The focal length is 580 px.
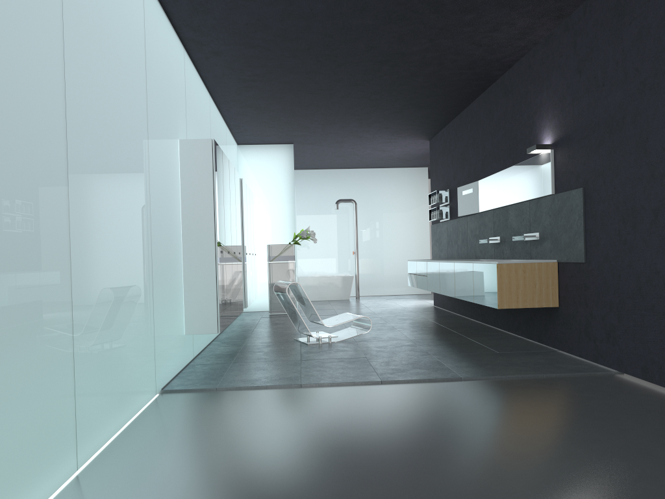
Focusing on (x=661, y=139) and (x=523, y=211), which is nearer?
(x=661, y=139)

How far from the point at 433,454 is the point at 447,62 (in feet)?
19.3

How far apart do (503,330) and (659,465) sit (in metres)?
5.57

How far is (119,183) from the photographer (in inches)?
169

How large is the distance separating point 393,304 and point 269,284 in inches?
132

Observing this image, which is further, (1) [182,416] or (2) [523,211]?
(2) [523,211]

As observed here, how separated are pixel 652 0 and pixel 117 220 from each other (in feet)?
15.6

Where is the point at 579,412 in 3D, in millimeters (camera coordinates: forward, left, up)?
(4293, -1842, -1124)

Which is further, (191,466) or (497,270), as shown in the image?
(497,270)

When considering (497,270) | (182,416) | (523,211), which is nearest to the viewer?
(182,416)

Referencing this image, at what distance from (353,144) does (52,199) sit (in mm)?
10717

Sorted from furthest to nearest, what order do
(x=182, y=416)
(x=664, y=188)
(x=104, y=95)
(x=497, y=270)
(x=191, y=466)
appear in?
(x=497, y=270), (x=664, y=188), (x=182, y=416), (x=104, y=95), (x=191, y=466)

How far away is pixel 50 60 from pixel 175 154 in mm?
3153

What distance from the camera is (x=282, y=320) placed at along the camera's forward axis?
1107 centimetres

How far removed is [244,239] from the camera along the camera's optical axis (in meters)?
9.82

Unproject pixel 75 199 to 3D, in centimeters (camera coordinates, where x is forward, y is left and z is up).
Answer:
(344, 153, 37)

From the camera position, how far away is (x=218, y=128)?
9.91 meters

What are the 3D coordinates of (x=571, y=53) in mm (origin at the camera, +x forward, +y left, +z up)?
(6336, -2633, 2293)

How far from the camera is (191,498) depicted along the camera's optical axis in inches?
116

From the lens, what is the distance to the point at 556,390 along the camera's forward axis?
5011 millimetres

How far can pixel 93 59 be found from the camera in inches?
150

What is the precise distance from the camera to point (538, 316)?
293 inches

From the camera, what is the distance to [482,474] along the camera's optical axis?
315cm
